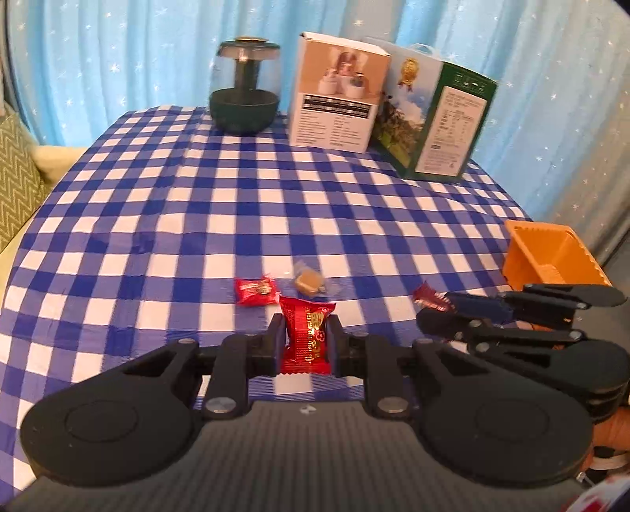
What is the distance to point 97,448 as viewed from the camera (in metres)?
0.037

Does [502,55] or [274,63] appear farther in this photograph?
[502,55]

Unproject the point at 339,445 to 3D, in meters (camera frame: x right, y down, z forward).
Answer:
(0.006, 0.038, 0.048)

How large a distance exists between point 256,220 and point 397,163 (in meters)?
0.273

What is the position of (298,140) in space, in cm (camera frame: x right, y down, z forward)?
(-1.4, -18.0, 46.3)

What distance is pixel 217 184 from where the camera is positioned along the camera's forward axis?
0.354 m

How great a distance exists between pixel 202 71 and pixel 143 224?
1.921ft

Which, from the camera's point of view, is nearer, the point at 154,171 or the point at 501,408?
the point at 501,408

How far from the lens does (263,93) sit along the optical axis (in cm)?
45.5

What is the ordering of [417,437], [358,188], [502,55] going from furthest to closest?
[502,55]
[358,188]
[417,437]

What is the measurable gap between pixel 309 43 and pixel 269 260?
0.320 metres

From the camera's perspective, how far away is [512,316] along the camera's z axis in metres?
0.167

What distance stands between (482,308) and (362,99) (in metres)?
0.372

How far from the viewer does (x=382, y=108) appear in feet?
1.559

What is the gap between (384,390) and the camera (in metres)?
0.066

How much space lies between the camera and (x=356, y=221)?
0.345 m

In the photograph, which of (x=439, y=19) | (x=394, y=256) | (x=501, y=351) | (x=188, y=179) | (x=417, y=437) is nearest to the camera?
(x=417, y=437)

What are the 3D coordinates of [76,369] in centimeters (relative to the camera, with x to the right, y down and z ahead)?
(-18.3, 9.5, 16.5)

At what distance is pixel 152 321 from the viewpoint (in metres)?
0.214

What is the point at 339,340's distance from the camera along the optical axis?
0.349ft

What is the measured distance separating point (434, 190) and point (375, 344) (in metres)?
0.415

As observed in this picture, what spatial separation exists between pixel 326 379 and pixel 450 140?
39.7 cm

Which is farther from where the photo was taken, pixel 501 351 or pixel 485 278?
pixel 485 278
